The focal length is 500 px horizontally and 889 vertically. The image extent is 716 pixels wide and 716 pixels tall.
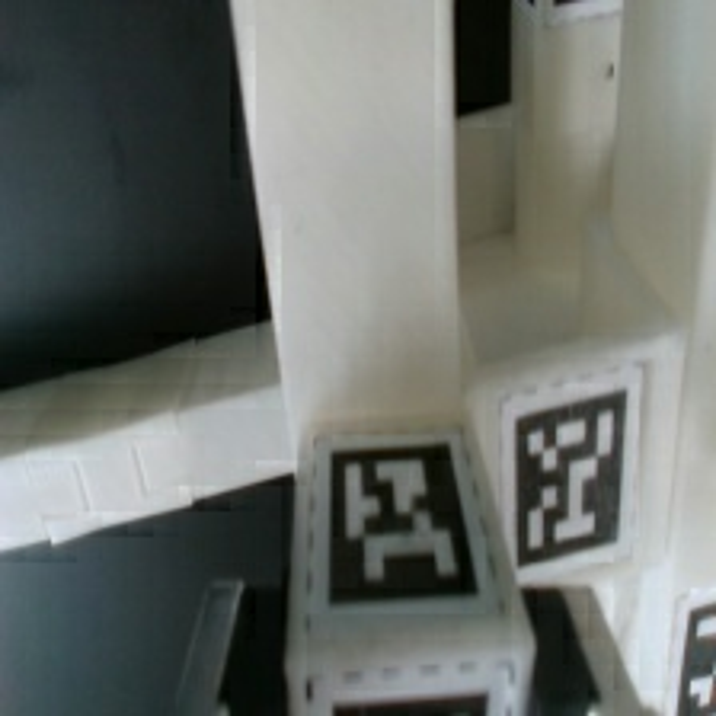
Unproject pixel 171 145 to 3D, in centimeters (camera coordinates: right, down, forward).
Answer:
(-6.5, -3.9, 17.2)

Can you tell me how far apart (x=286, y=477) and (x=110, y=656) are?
0.097 metres

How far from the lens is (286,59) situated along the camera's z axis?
71 millimetres

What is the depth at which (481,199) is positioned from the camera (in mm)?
178

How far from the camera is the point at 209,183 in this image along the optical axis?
176 mm

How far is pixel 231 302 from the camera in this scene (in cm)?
18.7

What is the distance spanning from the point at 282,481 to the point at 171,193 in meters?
0.077

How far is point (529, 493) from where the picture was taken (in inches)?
3.69

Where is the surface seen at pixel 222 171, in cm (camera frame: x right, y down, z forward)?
(-4.9, -3.5, 17.5)

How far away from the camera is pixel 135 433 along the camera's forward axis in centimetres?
16.7

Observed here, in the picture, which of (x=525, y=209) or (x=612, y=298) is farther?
(x=525, y=209)

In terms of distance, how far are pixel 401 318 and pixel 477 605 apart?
3.0 cm

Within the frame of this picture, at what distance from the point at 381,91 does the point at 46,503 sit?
0.157 metres

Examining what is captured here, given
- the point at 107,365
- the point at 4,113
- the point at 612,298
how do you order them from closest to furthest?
the point at 612,298, the point at 4,113, the point at 107,365

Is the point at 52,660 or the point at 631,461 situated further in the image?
the point at 52,660

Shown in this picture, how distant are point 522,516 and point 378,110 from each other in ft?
0.168

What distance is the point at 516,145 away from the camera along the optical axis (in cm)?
17.1

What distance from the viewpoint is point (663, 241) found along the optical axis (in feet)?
0.299

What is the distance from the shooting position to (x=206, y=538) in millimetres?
214

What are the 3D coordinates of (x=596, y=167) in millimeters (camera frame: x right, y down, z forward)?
(71, -32, 155)

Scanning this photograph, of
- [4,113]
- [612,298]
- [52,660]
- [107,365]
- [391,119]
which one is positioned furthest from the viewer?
[52,660]

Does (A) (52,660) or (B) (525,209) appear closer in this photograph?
(B) (525,209)

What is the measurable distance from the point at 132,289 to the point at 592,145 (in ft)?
0.518
